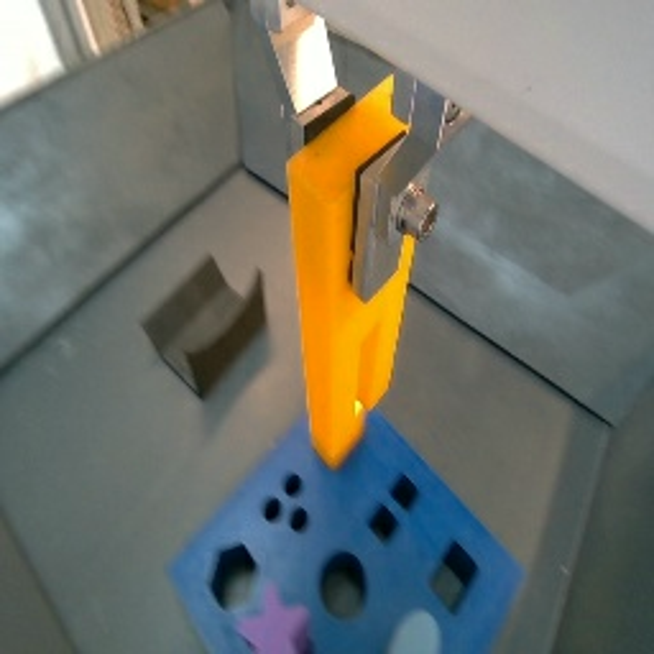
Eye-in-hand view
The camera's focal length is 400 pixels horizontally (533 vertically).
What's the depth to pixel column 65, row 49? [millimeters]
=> That's 614 mm.
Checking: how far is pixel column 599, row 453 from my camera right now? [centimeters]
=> The camera is 46.1 cm from pixel column 599, row 453.
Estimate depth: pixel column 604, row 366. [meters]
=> It's about 0.478 m away.
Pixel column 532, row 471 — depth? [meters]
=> That's 0.450 m.
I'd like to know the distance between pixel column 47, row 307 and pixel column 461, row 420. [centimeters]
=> roughly 55.0 cm
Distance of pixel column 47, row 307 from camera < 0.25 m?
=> No
